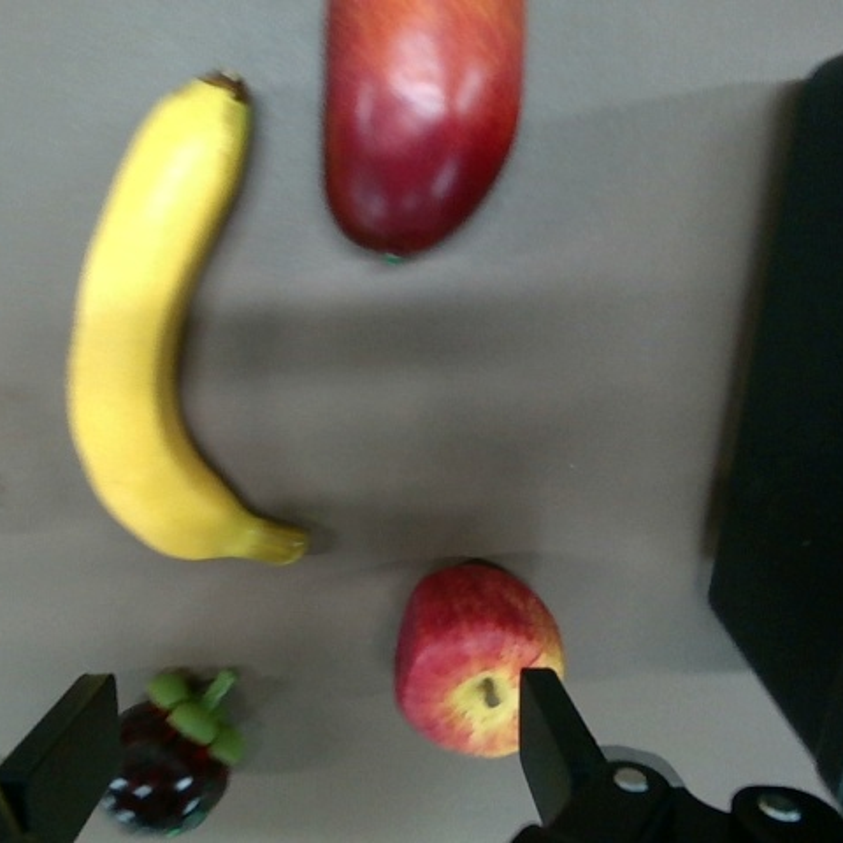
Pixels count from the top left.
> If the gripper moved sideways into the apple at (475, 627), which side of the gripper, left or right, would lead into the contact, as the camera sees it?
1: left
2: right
2
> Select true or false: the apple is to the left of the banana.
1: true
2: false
2
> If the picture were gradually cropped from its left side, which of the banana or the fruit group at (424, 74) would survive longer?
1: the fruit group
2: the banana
1
